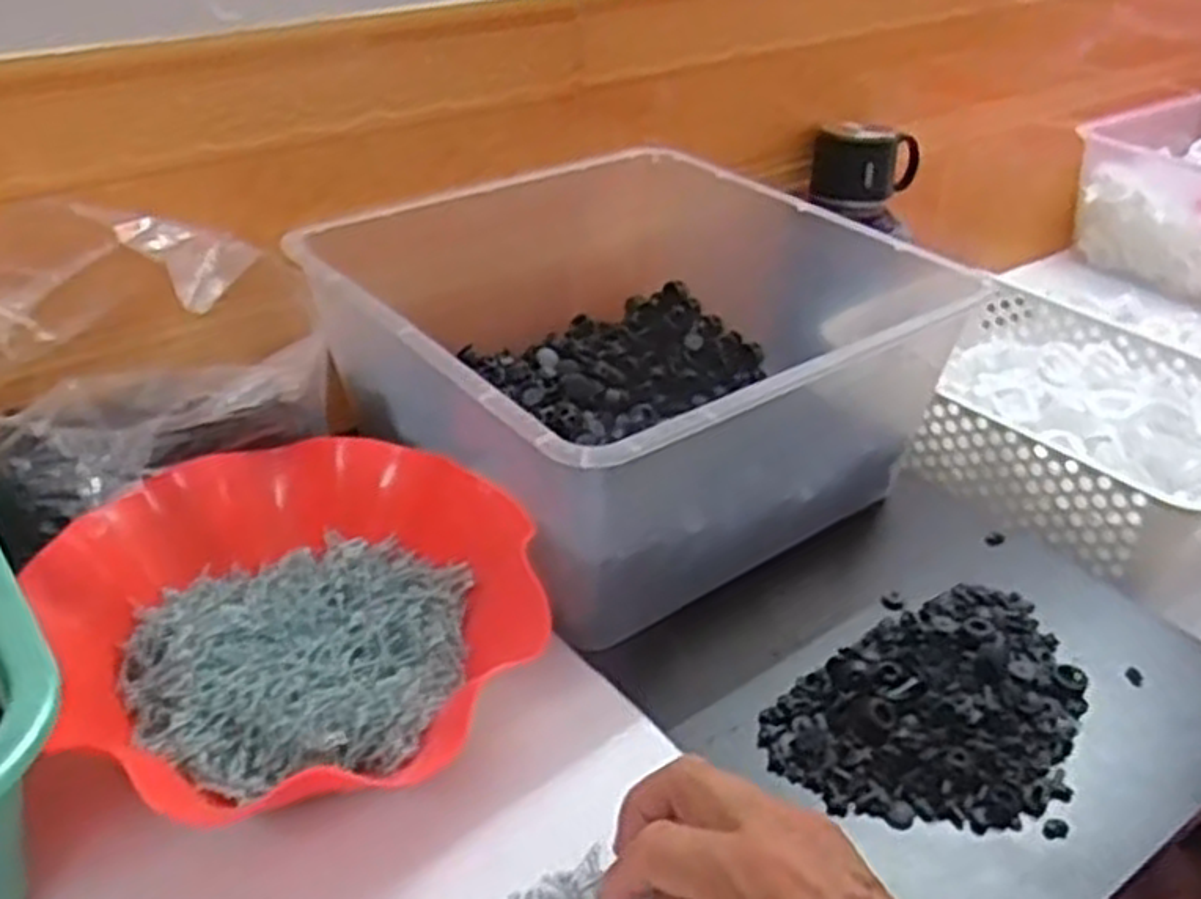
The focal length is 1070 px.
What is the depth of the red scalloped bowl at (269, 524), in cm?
48.6
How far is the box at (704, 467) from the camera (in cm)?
63.3
